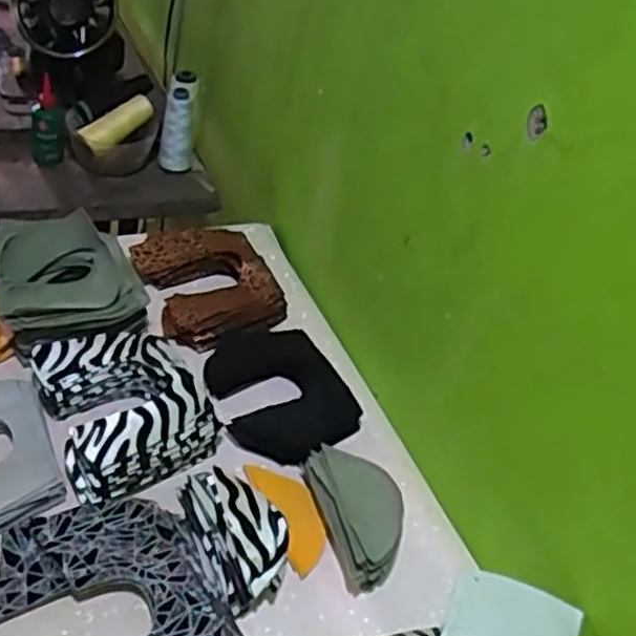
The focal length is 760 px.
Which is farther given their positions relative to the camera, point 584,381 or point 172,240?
point 172,240

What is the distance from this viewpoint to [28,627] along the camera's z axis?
540 mm

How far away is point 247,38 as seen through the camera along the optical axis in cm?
103.1

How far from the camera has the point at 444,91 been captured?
638 millimetres

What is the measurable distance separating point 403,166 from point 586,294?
24.1 cm

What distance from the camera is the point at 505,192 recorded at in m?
0.592

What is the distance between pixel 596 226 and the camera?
519mm

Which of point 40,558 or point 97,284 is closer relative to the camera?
point 40,558

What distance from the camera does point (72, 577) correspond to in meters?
0.549

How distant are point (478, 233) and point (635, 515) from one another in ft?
0.776

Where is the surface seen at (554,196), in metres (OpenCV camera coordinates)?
(0.163, -0.085, 0.552)

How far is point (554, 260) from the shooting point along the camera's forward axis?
553 millimetres

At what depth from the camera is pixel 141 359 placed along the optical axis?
70.7 cm

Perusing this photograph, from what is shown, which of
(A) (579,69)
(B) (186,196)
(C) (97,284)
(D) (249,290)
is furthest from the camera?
(B) (186,196)

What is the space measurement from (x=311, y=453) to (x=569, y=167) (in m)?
0.320

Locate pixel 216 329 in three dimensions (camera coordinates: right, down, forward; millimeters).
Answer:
(-109, 12, 802)

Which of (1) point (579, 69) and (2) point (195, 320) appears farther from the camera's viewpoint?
(2) point (195, 320)

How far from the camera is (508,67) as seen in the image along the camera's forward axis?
22.55 inches

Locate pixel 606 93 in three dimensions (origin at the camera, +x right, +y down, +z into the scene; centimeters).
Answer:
(18.0, -14.1, 50.4)

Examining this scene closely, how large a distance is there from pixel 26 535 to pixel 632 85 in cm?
53.3

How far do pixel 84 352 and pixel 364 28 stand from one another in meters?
0.411

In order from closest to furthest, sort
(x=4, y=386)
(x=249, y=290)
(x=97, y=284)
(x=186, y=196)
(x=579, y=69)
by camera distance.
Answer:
(x=579, y=69), (x=4, y=386), (x=97, y=284), (x=249, y=290), (x=186, y=196)

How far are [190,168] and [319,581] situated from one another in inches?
24.96
